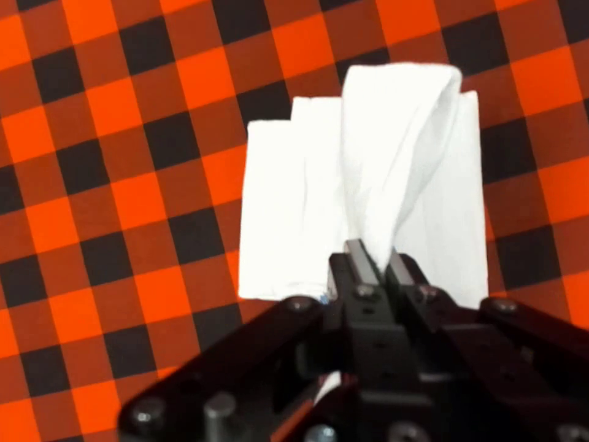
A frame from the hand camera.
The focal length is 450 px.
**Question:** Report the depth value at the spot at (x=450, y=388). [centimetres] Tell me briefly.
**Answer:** Looks like 9.6 centimeters.

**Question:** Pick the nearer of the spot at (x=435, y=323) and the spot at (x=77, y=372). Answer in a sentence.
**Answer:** The spot at (x=435, y=323) is closer.

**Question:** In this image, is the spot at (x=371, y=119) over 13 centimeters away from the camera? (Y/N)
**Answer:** Y

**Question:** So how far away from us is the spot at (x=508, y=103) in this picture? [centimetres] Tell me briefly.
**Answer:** Depth: 33.5 centimeters.

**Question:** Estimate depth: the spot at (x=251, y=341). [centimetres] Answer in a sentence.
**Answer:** The depth is 10.6 centimeters.

